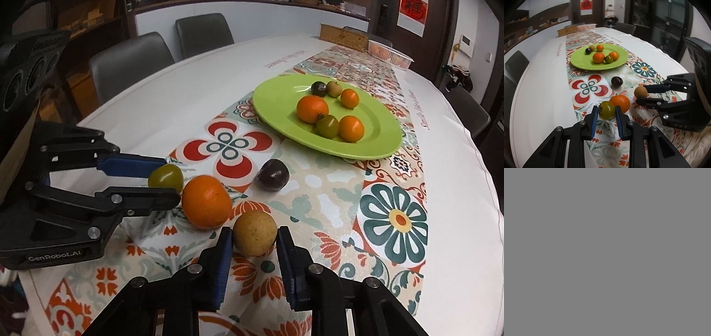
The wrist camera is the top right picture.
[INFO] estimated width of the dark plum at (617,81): 3 cm
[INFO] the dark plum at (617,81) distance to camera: 18 cm
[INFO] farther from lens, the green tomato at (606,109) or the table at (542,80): The table
